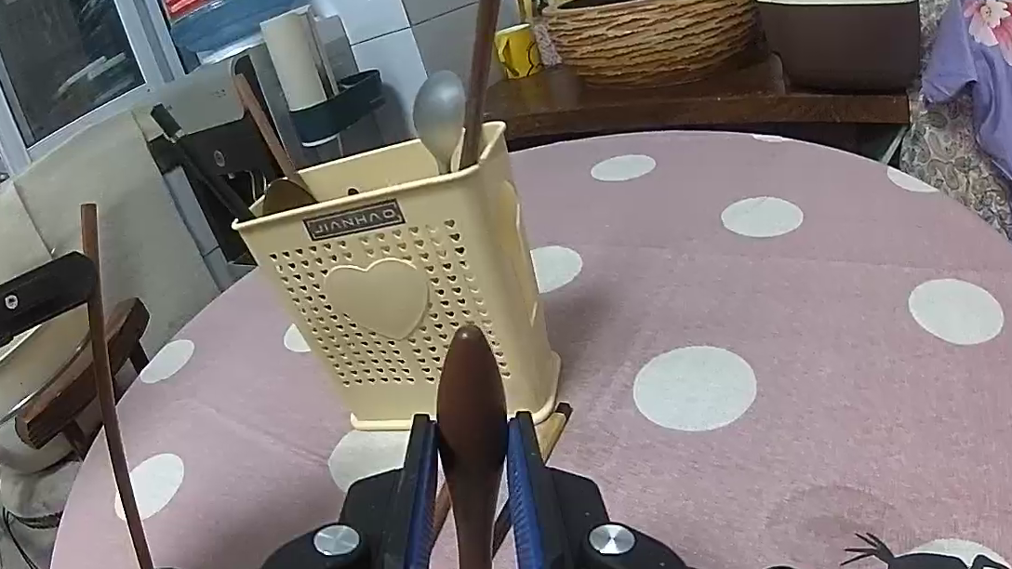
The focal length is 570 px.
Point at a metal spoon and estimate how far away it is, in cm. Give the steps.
Location: (441, 98)
Edge pixels: (434, 157), (442, 70)
Span in pixels = √((442 - 434)² + (157 - 70)²) = 87 px
Actual span ≈ 4.2 cm
Depth = focal length × actual span / span in pixels = 570 × 4.2 / 87 = 27.5 cm
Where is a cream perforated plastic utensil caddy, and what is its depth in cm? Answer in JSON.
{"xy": [405, 253], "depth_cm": 26.8}
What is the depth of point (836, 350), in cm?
28.0
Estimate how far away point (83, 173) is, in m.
0.92
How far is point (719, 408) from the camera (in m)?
0.28
